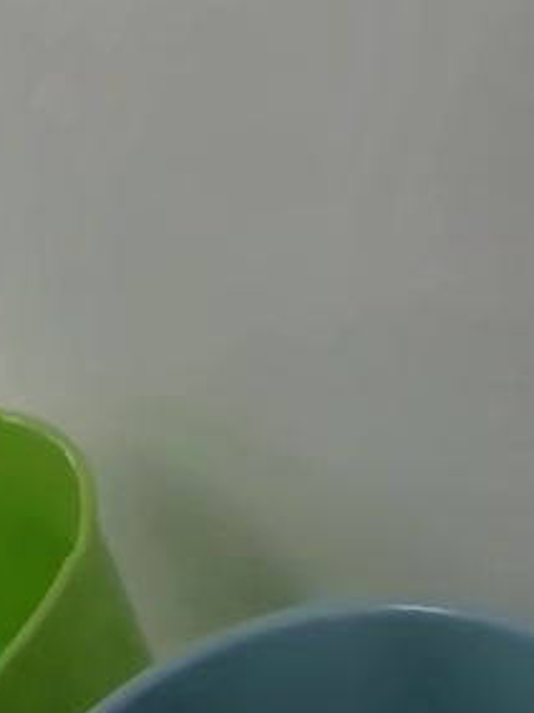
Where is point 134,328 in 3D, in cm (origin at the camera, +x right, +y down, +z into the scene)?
(-4.5, -1.0, 34.2)

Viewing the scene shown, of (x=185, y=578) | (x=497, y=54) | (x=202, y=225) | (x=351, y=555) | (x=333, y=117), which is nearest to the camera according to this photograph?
(x=497, y=54)

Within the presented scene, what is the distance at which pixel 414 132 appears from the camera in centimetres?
23.1

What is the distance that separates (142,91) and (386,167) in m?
0.08

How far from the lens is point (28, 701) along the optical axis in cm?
26.6

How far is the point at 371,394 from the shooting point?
0.29m

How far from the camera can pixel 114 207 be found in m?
0.31

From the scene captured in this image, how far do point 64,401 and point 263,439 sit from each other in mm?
112

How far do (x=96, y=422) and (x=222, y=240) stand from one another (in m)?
0.14

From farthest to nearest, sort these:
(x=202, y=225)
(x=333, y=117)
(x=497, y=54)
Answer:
(x=202, y=225) → (x=333, y=117) → (x=497, y=54)

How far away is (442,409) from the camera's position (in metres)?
0.27

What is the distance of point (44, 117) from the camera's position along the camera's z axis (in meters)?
0.31

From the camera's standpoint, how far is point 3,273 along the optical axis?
37.6cm

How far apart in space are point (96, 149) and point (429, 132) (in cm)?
11.6

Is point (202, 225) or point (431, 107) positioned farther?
point (202, 225)

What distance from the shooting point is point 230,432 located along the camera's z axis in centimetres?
34.0

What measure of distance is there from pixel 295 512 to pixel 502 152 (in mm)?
162

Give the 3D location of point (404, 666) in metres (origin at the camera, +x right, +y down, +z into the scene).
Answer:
(0.032, 0.072, 0.243)

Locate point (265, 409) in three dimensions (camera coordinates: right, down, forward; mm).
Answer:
(0, 16, 320)

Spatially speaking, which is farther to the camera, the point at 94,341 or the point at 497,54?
the point at 94,341

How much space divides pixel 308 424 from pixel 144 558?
0.15 m

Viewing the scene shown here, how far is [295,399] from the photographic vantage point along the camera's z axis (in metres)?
0.31
